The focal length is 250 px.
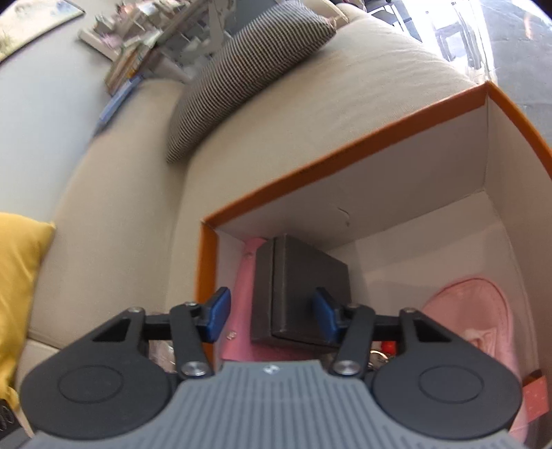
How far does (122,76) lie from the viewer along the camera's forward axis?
79.0 centimetres

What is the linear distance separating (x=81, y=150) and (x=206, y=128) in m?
0.530

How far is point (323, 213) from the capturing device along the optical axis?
181mm

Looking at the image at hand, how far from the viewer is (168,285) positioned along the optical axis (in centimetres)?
47.9

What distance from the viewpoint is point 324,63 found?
1.350ft

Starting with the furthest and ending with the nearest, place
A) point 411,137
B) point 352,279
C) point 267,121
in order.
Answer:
point 267,121 → point 352,279 → point 411,137

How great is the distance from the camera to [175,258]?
19.53 inches

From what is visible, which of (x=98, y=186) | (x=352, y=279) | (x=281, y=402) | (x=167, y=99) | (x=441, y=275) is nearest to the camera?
(x=281, y=402)

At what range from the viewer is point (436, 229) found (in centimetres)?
18.3

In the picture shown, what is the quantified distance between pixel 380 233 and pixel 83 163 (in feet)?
2.272

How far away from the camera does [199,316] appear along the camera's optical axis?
9.7cm

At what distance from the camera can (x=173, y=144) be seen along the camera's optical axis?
60.8 centimetres

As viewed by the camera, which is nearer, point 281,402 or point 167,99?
point 281,402

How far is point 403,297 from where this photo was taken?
18.2 centimetres

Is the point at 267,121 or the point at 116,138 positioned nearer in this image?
the point at 267,121

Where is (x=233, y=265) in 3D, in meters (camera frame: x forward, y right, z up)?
(0.189, -0.028, -0.023)

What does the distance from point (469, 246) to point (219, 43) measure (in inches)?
47.59

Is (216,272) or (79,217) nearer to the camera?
(216,272)

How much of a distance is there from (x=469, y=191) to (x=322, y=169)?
13.2 cm

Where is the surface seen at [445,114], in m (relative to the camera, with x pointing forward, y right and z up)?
(0.106, 0.094, 0.064)

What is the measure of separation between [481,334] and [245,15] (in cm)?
221.3

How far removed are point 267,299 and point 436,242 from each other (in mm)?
148

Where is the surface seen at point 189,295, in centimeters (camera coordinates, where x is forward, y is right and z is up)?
(38.7, -12.9, -9.8)
